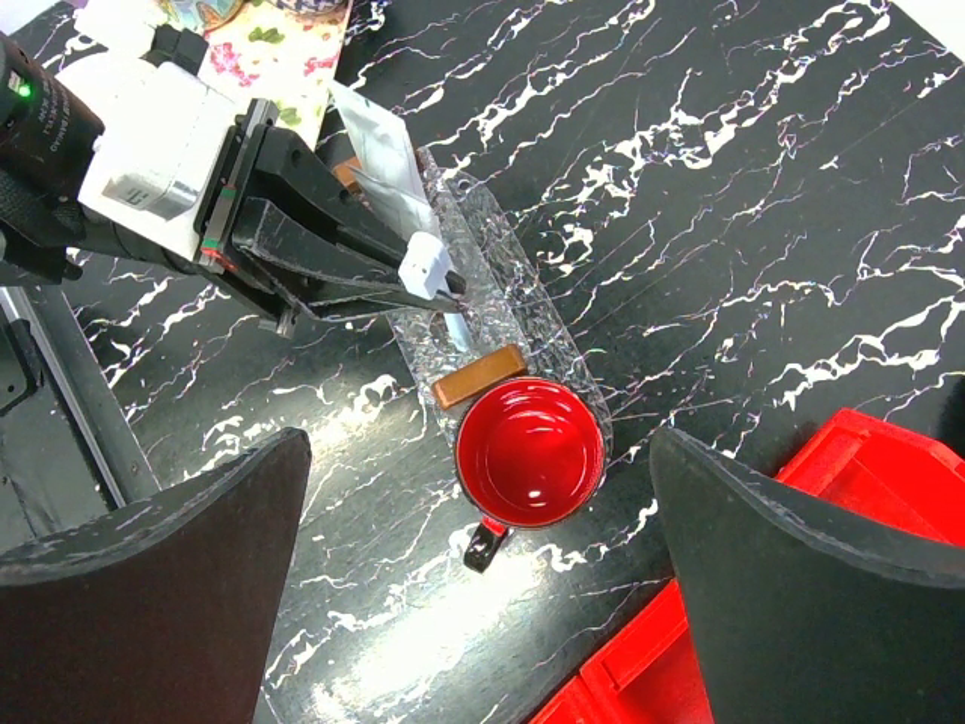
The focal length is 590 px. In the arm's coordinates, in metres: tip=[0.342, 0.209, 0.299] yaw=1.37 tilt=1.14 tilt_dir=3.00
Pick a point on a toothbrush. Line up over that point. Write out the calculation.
Toothbrush: pixel (431, 275)
Going straight down, the gripper lands at: (531, 497)
Error right in the picture: about -0.035 m
Error up in the picture: about 0.090 m
Picture right, in the arm's axes = (cos(yaw), sin(yaw)) = (cos(1.37), sin(1.37)) = (0.199, 0.980)
Picture up, in the arm's axes = (-sin(yaw), cos(yaw)) = (-0.980, 0.199)
Move = error right * picture right + error up * picture up = -0.035 * (0.199, 0.980) + 0.090 * (-0.980, 0.199) = (-0.095, -0.016) m
Goal = tip + move = (0.342, 0.209) + (-0.095, -0.016) = (0.247, 0.193) m
Length of the move = sqrt((-0.095)^2 + (-0.016)^2) = 0.096 m
Lined up to begin with (within 0.02 m)? 0.096 >= 0.02, so no
